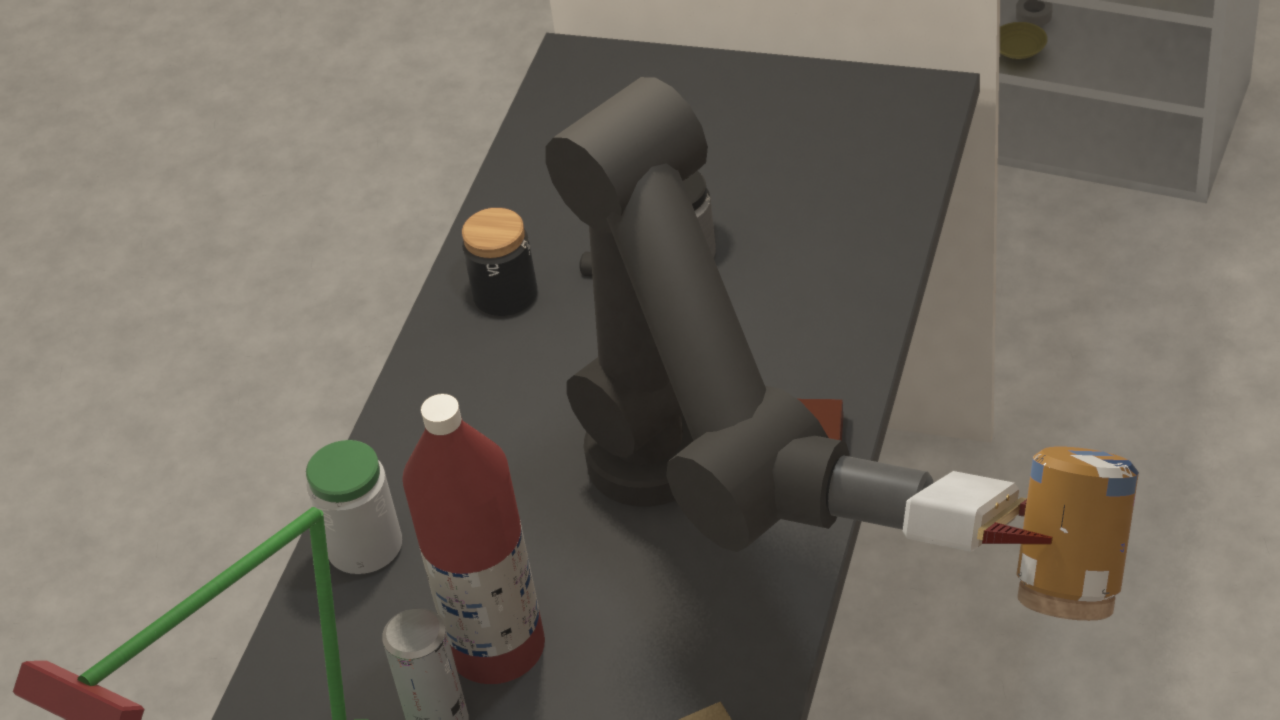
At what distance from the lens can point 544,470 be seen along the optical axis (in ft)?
7.141

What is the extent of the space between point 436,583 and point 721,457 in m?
0.317

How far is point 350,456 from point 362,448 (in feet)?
0.044

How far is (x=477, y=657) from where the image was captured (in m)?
1.979

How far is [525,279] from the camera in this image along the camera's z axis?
2.305m

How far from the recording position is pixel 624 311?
1.967m

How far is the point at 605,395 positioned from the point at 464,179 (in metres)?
1.531

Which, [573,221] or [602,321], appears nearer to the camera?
[602,321]

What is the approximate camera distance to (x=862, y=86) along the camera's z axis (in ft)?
8.305

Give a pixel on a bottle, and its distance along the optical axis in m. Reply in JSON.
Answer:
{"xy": [473, 546], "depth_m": 1.872}

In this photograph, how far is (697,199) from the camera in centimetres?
228.3

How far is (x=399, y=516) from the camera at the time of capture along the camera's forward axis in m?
2.154

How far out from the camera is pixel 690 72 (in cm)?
258.0

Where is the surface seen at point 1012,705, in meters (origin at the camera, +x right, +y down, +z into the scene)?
(0.449, 0.416, 2.735)

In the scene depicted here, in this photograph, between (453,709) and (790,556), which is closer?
(453,709)

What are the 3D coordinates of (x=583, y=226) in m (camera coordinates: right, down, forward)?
(-0.060, -0.142, 2.415)

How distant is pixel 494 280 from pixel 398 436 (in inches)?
7.46

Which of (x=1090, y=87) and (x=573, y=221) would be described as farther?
(x=1090, y=87)
